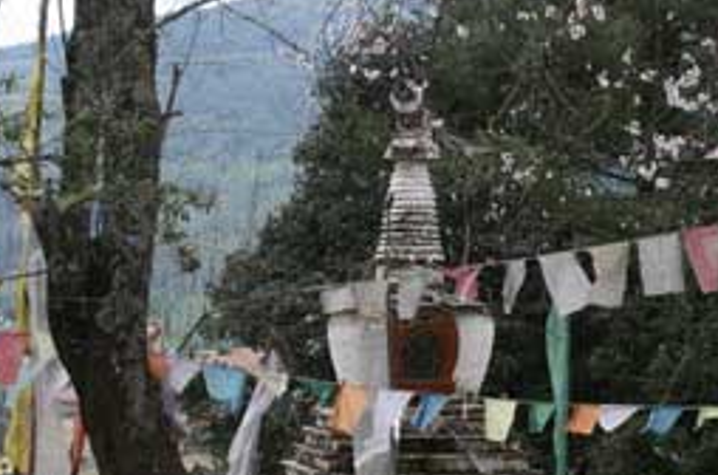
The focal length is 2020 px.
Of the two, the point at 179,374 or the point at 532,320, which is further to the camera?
the point at 532,320

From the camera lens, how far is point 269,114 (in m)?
30.8

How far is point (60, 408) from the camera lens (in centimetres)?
1438

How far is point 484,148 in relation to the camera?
63.3 feet

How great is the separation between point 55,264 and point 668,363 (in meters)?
14.3

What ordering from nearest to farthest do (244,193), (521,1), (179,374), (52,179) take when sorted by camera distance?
(52,179) < (179,374) < (521,1) < (244,193)

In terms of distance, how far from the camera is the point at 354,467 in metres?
17.2

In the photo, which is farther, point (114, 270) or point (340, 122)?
point (340, 122)

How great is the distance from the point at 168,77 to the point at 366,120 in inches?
534

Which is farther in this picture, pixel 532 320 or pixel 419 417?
pixel 532 320

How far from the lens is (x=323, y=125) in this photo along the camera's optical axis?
26854 millimetres

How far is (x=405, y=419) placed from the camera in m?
17.0

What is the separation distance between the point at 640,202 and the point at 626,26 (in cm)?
242

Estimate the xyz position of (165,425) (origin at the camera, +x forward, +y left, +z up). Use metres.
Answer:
(12.16, 1.16, -1.13)

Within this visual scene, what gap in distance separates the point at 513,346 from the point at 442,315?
835 centimetres

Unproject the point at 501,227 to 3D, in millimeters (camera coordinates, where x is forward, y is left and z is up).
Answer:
(25350, -1796, 126)

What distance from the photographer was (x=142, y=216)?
11.4 metres

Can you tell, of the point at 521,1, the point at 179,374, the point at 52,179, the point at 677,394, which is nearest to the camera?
the point at 52,179

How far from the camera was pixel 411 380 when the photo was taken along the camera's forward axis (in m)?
17.8

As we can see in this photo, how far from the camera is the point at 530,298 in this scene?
25931 mm

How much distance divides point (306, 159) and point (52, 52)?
14.3 metres

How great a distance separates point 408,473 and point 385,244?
2159mm

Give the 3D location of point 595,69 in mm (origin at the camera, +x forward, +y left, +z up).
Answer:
(23771, -2785, 1987)
